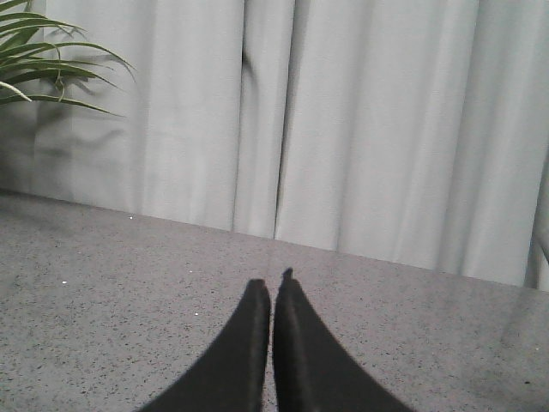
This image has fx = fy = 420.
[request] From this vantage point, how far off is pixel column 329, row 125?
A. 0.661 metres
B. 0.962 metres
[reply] A
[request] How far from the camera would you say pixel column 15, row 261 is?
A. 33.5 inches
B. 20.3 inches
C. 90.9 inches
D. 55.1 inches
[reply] B
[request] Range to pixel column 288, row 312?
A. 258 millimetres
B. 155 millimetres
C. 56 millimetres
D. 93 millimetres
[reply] D
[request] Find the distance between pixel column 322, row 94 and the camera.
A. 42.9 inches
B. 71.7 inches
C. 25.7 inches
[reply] C
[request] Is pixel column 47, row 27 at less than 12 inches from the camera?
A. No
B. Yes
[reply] A
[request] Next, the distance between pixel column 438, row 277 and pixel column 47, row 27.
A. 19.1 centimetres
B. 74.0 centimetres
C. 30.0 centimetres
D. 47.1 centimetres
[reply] B
